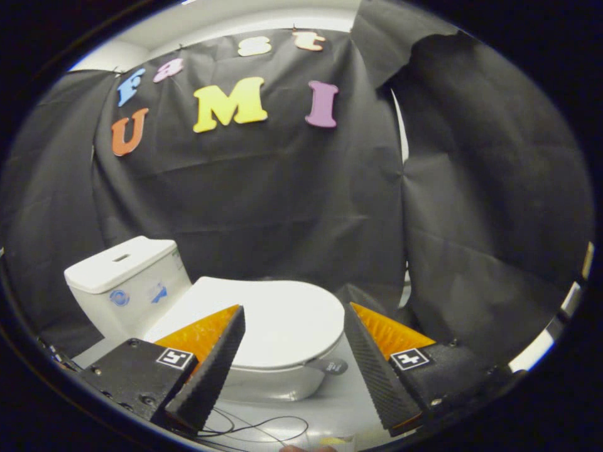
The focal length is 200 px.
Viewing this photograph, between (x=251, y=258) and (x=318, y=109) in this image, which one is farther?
(x=251, y=258)

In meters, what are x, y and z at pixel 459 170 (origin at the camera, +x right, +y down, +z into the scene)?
(0.509, -0.208, 0.475)

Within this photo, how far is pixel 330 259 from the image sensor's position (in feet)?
3.720

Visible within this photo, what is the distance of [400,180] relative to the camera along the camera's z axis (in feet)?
2.717

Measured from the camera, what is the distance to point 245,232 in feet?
3.577

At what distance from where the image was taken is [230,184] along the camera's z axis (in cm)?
100.0

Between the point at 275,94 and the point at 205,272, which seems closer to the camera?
the point at 275,94

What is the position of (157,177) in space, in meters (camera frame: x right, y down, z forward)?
(-0.864, -0.343, 0.960)

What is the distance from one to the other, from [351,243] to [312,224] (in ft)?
0.813

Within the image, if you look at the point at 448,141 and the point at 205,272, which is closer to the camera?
the point at 448,141

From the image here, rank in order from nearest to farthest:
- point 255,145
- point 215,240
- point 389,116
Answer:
1. point 389,116
2. point 255,145
3. point 215,240

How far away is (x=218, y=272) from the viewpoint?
1.169m

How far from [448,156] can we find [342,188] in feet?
1.904

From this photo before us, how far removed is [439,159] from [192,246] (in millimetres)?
1355

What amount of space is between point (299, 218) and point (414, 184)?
24.02 inches

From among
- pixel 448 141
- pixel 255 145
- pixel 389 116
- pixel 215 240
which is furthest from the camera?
pixel 215 240

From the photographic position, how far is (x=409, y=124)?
2.178 feet

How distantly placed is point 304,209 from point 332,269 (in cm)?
42.7

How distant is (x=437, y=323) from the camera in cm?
55.6

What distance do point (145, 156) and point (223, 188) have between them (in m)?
0.639

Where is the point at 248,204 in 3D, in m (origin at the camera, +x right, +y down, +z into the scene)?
(-0.279, -0.128, 1.040)

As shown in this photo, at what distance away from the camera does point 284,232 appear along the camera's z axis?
3.606 ft

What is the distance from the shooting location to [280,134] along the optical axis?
0.924 meters
